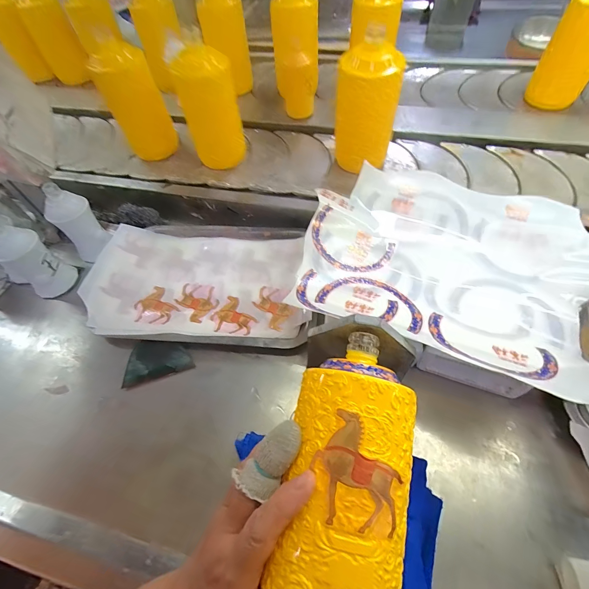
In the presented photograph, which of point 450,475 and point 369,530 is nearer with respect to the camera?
point 369,530

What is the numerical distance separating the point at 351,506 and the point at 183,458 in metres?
0.210

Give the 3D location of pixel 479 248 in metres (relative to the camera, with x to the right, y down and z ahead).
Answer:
(0.235, -0.058, 0.391)

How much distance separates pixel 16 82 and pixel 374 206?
46.3 centimetres

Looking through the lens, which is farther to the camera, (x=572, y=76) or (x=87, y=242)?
(x=572, y=76)

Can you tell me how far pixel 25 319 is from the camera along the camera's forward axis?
1.479 ft

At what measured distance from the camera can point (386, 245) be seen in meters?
0.403

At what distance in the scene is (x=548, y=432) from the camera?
0.318m

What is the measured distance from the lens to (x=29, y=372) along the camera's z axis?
1.309 feet

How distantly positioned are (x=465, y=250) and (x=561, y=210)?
136 millimetres

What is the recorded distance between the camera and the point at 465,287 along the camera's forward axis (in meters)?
0.361

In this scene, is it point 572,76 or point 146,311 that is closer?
point 146,311

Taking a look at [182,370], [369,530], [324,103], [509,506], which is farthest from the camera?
[324,103]

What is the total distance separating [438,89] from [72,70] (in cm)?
88.6

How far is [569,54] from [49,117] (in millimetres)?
829

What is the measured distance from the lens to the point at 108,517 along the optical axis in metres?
0.301

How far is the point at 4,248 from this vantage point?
383 millimetres

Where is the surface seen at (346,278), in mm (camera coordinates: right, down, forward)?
(62, -19, 370)

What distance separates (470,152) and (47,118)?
64.4 cm

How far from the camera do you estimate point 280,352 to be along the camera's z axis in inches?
14.83

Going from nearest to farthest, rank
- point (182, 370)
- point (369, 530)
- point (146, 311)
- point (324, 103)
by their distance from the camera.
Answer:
1. point (369, 530)
2. point (182, 370)
3. point (146, 311)
4. point (324, 103)

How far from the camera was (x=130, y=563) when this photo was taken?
273 millimetres

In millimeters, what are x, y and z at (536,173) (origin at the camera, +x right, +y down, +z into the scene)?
(392, -196, 501)
